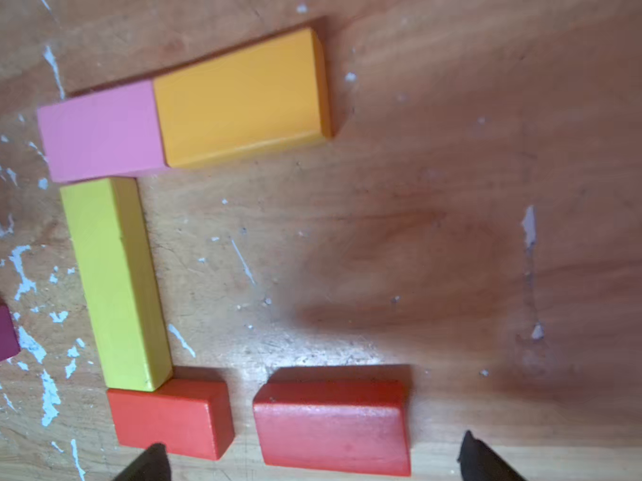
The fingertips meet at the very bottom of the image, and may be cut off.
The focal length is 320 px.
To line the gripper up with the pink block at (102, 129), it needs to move 8.7cm left.
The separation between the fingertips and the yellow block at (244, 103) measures 11.0cm.
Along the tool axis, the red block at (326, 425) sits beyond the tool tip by 2.6cm.
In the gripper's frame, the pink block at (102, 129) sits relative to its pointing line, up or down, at 8.1cm up.
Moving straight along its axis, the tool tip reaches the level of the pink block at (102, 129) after 7.5cm.
